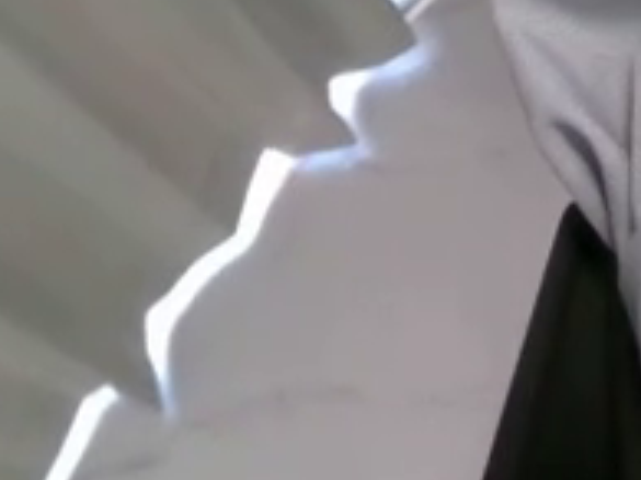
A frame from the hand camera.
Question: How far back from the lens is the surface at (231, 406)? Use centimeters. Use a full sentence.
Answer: Along the camera's viewing axis, the surface at (231, 406) is 140.0 centimeters out.

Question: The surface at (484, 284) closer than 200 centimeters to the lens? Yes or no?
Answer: yes

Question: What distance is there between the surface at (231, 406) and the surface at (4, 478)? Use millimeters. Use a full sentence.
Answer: The 3D distance between the surface at (231, 406) and the surface at (4, 478) comes to 284 millimeters.

